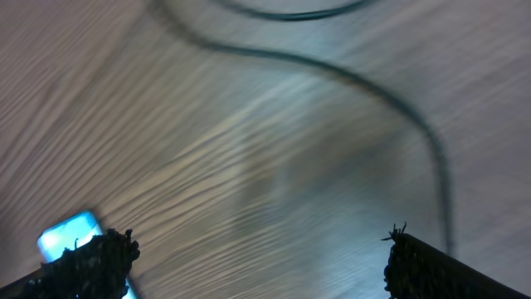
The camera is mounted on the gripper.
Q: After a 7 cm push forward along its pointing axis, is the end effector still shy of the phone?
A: Yes
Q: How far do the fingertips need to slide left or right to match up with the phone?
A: 17.3 cm left, roughly.
